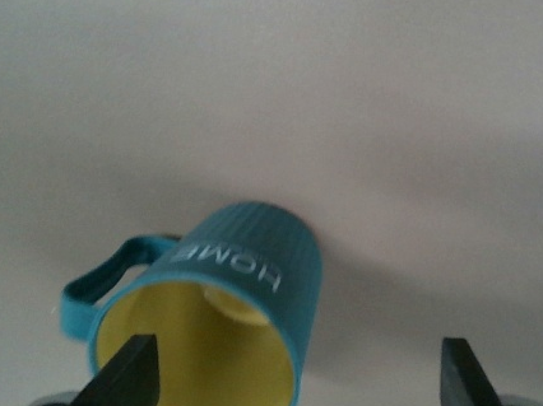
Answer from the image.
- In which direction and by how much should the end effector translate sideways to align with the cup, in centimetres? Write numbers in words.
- Left six centimetres.
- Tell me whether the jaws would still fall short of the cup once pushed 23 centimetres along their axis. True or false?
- False.
